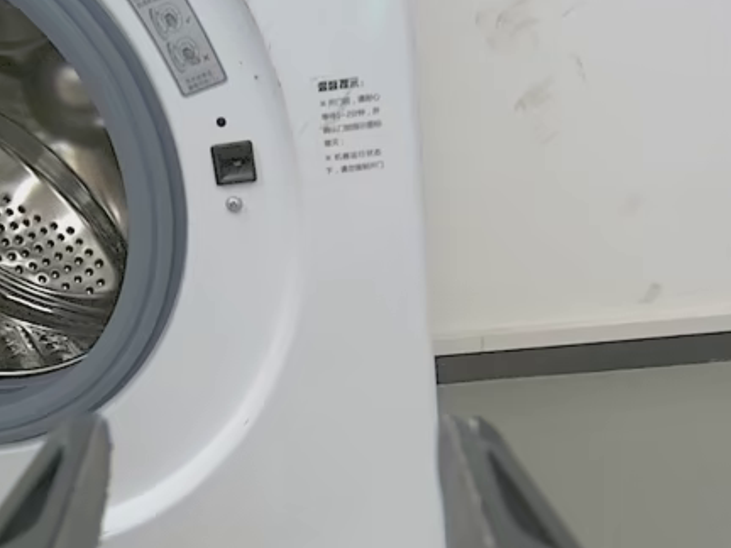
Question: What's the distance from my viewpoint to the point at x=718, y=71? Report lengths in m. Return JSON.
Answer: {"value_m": 1.025}

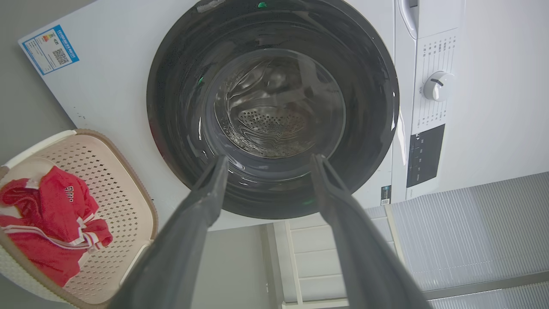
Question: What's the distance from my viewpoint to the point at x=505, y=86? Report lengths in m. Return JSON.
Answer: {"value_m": 0.433}

